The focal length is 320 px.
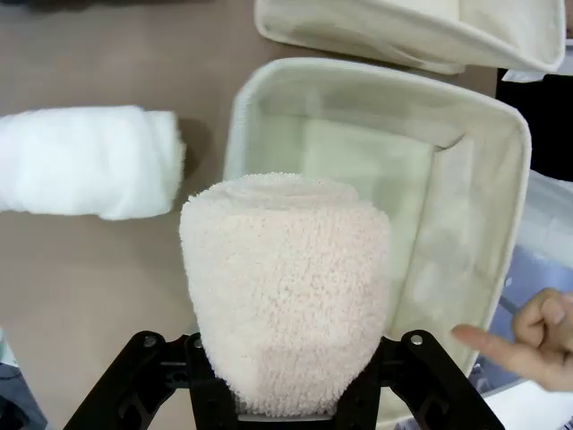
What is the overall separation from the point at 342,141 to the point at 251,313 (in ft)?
0.774

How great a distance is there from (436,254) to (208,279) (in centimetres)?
28.7

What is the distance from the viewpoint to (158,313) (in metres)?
0.313

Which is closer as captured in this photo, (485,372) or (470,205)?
(470,205)

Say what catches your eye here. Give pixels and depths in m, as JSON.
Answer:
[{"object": "pink towel", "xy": [286, 296], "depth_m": 0.082}]

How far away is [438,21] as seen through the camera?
0.472 feet

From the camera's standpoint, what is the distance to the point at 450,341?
0.288 metres

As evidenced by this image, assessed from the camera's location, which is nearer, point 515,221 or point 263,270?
point 263,270

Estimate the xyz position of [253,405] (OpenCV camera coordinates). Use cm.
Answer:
(-1.0, 5.5, 8.6)

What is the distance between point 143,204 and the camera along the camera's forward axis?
21.2 cm

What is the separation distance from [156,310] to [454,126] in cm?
34.5

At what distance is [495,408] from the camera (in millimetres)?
540

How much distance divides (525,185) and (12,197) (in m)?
0.401

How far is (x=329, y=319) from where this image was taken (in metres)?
0.084

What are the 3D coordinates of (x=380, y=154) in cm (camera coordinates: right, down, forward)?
(9.0, -6.5, 29.9)

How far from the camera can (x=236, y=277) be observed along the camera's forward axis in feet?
0.275

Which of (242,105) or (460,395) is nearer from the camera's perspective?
(460,395)

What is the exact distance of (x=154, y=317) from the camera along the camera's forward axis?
314 millimetres
